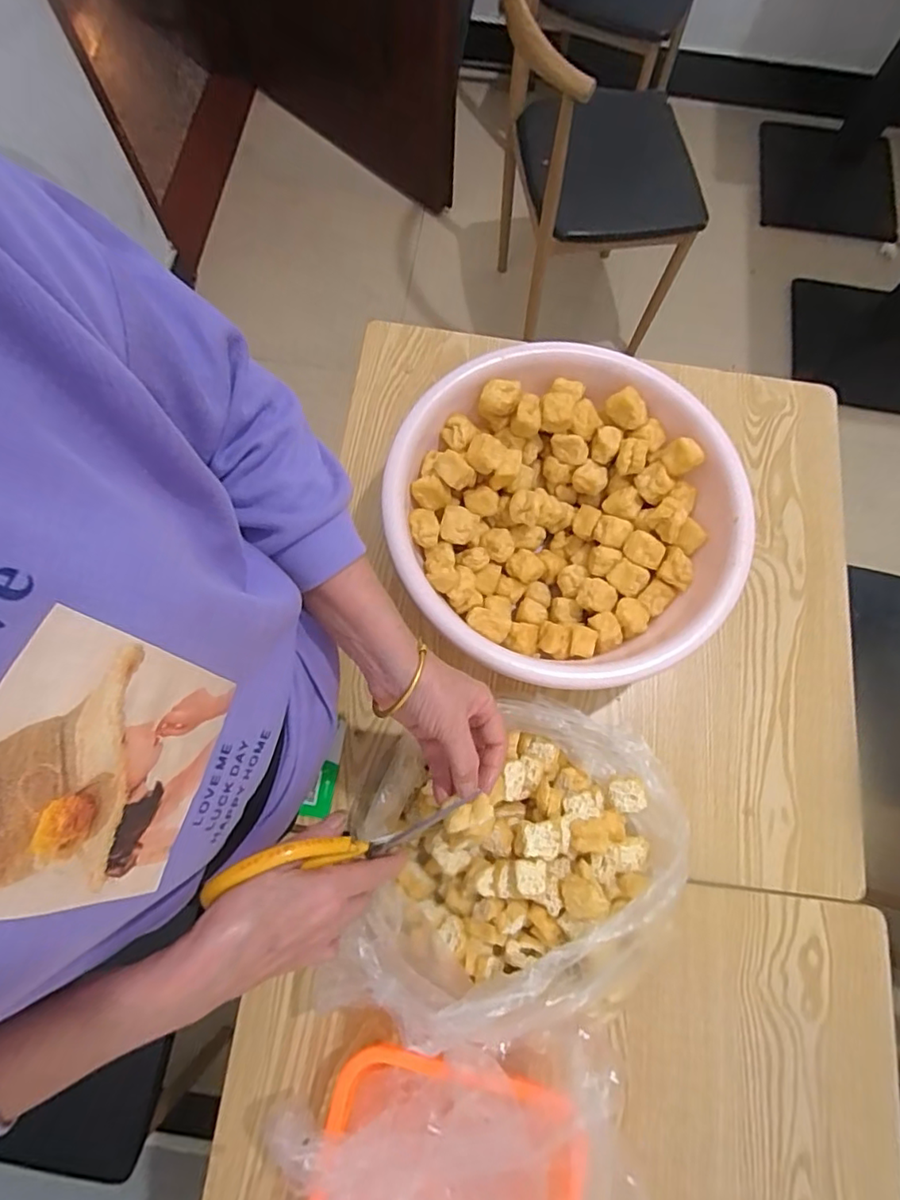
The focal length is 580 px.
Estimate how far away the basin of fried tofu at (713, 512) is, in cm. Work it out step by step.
Opposite edges: (380, 514), (755, 514)
Actual size ≈ 38.0 cm
Size in pixels = 755 − 380 = 375 px
Depth = focal length × actual size ÷ size in pixels = 580 × 38.0 ÷ 375 = 58.8 cm
